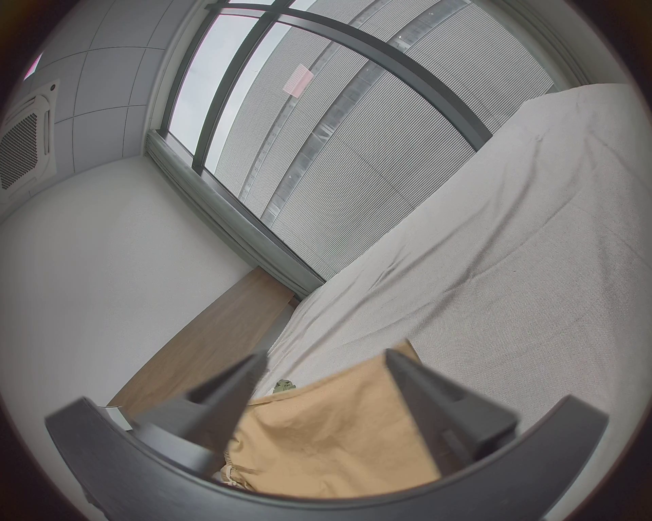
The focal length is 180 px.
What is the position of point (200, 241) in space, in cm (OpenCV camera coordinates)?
(-103.8, -16.6, 127.0)

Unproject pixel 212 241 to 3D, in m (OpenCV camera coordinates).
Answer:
(-0.966, -0.171, 1.352)

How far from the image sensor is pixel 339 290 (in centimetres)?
82.1

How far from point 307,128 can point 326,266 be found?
95.3cm

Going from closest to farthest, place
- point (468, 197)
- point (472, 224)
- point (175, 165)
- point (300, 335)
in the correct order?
point (472, 224), point (468, 197), point (300, 335), point (175, 165)

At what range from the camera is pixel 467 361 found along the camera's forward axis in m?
0.153

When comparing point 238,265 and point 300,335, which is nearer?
point 300,335

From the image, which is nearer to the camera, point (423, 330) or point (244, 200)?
point (423, 330)

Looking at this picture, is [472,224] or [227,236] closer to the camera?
[472,224]

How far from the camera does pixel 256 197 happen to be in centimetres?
129.9

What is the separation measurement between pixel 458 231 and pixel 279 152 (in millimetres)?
1162

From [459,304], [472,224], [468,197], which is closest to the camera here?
[459,304]

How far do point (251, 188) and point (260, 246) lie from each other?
482 mm

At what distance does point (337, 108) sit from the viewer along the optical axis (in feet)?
2.671

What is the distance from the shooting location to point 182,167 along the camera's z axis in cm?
116.4

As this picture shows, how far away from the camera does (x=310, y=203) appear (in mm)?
1155

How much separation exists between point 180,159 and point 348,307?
1.852m

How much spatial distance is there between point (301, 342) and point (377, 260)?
0.458 metres

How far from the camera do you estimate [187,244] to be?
3.865 feet

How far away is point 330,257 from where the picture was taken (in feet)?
4.204

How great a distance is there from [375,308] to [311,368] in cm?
24.6

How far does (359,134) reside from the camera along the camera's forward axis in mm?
852

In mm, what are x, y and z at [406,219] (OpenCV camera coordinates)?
(393, -203, 788)
